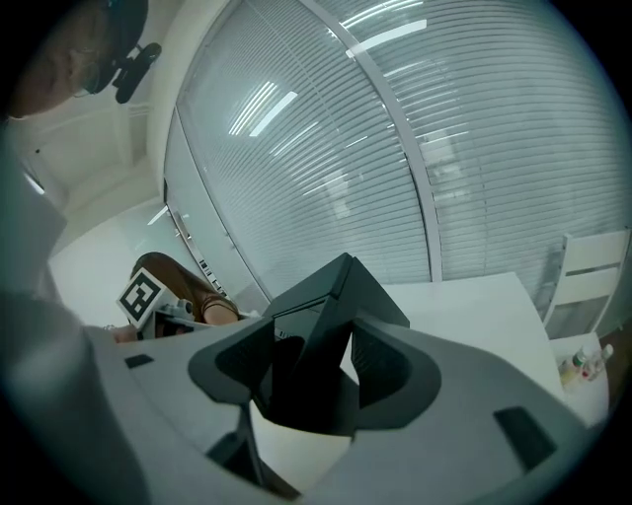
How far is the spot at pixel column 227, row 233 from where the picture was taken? 97.1 cm.
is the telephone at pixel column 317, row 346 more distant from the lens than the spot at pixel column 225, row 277 No.
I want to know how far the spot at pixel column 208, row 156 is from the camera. 70.8 cm.
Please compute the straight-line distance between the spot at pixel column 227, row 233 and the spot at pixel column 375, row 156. 101.5 cm.
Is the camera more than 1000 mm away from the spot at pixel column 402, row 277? No.
